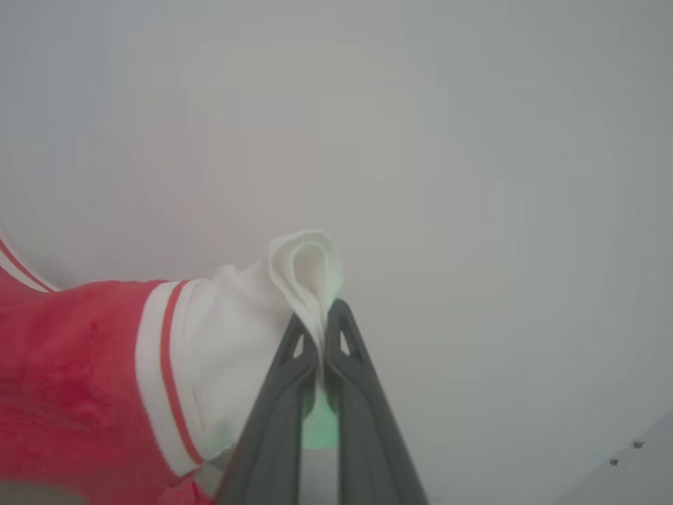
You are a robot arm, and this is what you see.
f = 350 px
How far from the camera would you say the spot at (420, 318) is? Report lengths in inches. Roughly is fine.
14 in
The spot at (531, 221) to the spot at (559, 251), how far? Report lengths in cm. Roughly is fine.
4 cm
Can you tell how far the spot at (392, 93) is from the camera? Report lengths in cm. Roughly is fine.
32 cm
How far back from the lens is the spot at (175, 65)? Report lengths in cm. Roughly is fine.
32 cm
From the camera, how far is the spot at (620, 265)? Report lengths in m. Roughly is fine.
0.30 m
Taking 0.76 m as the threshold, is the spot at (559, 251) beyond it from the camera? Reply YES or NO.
NO
